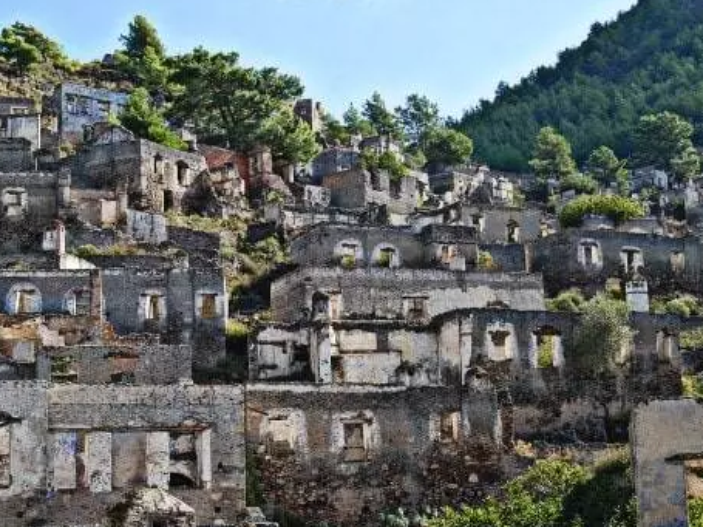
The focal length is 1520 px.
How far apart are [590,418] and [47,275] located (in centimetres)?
1807

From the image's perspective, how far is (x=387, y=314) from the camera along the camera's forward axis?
52.5m

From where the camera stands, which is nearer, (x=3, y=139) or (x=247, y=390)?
(x=247, y=390)

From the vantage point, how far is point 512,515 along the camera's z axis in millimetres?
36035

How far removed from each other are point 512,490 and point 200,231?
2534 centimetres

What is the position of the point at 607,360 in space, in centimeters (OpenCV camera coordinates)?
(796, 302, 4748)

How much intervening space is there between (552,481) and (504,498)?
1713mm

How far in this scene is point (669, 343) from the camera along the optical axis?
49.0 meters

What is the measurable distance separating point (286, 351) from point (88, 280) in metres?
7.27

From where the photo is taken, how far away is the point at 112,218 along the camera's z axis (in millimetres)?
60019

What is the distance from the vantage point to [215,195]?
66.7m

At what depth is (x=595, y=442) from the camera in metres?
45.0

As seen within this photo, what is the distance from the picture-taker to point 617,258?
202 feet

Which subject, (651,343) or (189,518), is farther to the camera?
(651,343)

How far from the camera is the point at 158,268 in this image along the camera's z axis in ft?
168

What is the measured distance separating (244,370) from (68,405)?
1183cm

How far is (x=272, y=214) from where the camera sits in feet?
217

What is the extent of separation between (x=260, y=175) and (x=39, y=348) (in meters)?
28.4

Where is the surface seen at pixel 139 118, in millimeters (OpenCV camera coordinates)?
(-10105, -6935, 72367)

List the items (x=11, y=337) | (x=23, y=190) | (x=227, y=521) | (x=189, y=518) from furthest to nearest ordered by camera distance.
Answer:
(x=23, y=190) → (x=11, y=337) → (x=227, y=521) → (x=189, y=518)

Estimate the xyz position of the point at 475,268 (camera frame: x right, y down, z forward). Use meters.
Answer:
(4.60, 0.17, 56.80)

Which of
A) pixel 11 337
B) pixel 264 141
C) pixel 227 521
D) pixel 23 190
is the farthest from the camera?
pixel 264 141

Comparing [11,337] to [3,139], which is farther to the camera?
[3,139]
